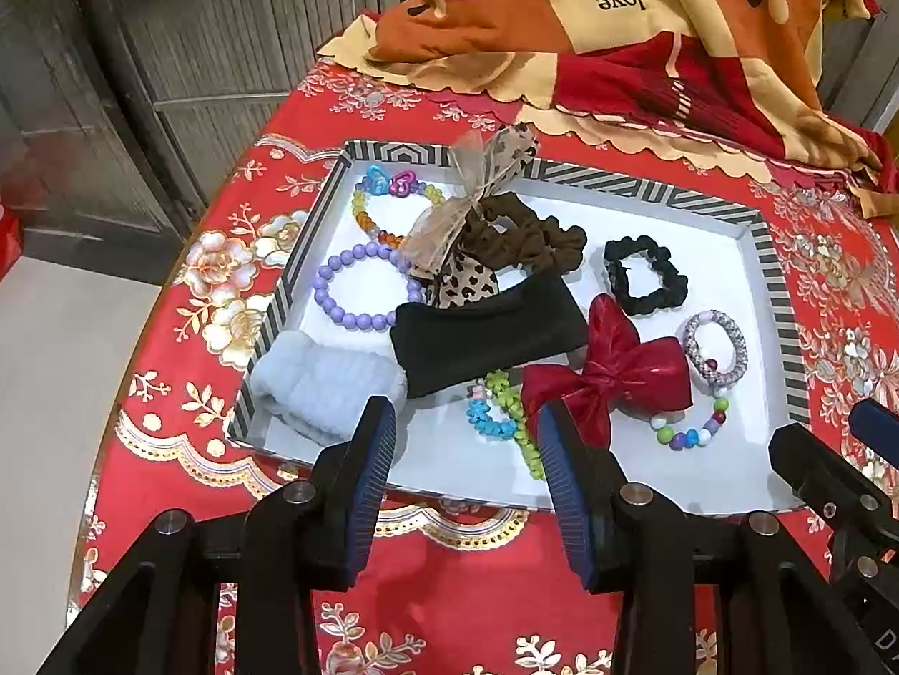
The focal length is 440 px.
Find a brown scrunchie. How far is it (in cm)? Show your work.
Pixel: (535, 244)
Opposite edges: (469, 214), (575, 268)
Span in pixels = √((575 − 469)² + (268 − 214)²) = 119 px
Real span ≈ 7.7 cm
Depth = focal length × real span / span in pixels = 440 × 7.7 / 119 = 28.5 cm
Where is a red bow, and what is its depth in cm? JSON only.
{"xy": [631, 370], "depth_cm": 23.0}
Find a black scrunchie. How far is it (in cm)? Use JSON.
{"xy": [674, 286], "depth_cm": 27.8}
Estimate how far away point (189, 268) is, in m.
0.27
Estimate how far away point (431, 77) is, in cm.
40.4
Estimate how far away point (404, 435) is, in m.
0.23
